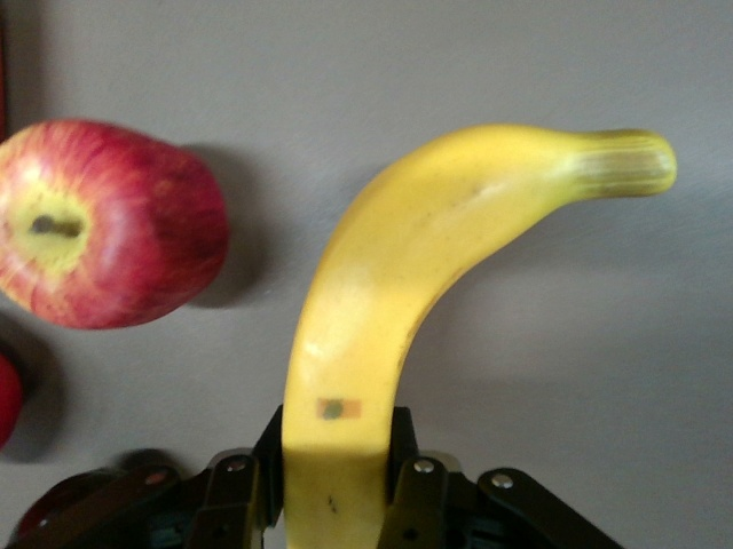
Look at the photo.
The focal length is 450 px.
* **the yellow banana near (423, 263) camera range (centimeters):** 11
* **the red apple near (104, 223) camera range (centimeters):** 12
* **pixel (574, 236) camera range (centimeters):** 17
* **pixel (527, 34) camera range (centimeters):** 16
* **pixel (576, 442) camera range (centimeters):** 18
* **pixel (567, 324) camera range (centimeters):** 17
